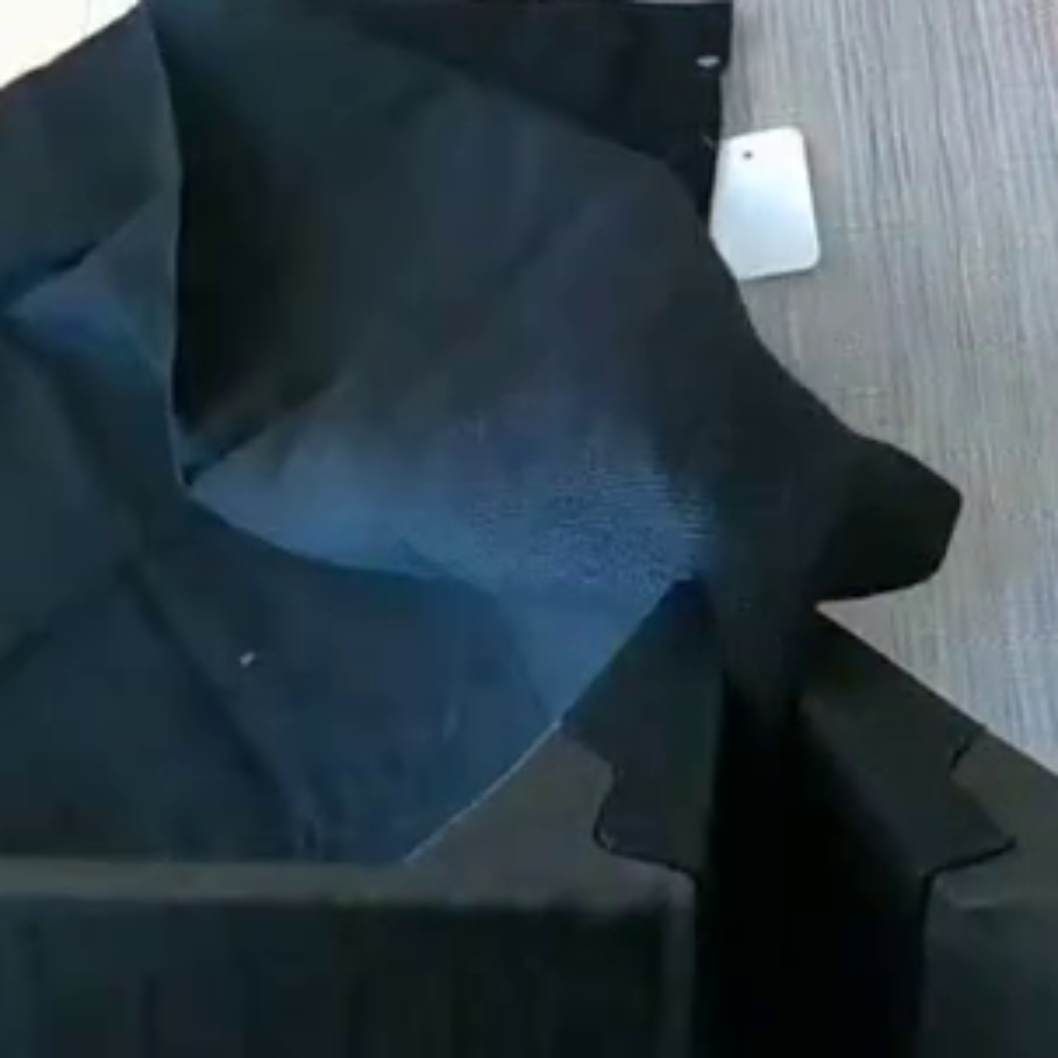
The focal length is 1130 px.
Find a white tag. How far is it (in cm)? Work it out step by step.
Position in the image: (762, 197)
Opposite edges: (748, 133), (770, 275)
Size in pixels = sqrt((770 - 748)^2 + (275 - 133)^2) = 144 px
Actual size ≈ 5.0 cm
Depth = focal length * actual size / size in pixels = 1130 * 5.0 / 144 = 39.2 cm
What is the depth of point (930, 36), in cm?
37.9
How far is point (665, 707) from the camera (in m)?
0.078
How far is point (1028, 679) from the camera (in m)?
0.329
